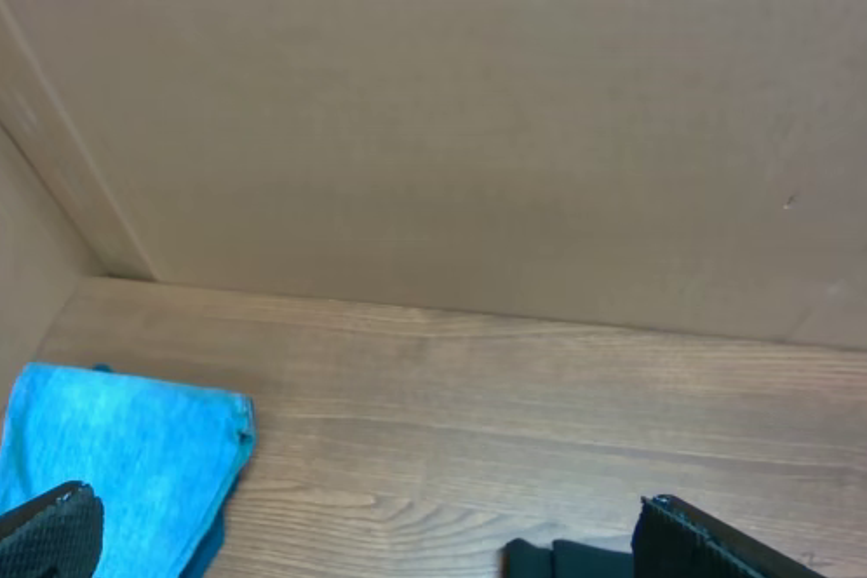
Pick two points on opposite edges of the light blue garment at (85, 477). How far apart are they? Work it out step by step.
Physical span: about 21.6 cm
Edge pixels: (2, 444), (207, 527)
Apparent span = sqrt((207 - 2)^2 + (527 - 444)^2) = 221 px
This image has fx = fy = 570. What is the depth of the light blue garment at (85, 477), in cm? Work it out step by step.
Distance from the camera = focal length * physical span / apparent span = 570 * 21.6 / 221 = 55.7 cm
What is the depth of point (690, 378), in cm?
66.5
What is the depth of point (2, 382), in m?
0.693
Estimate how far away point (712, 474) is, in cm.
59.8
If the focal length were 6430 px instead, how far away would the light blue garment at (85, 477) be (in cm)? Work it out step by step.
Distance from the camera = focal length * physical span / apparent span = 6430 * 21.6 / 221 = 628.5 cm
